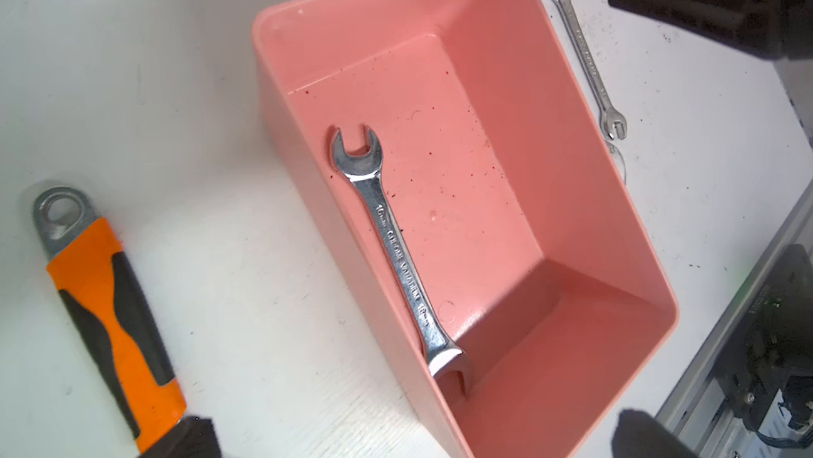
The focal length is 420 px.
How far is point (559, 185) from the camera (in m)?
0.277
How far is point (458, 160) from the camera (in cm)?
29.4
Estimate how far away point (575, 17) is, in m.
0.370
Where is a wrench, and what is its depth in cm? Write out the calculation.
Pixel: (360, 166)
Opposite edges: (357, 155), (446, 372)
Span in pixels = √((446 - 357)² + (372 - 155)²) = 235 px
Actual span ≈ 13.8 cm
Depth = focal length × actual span / span in pixels = 420 × 13.8 / 235 = 24.7 cm
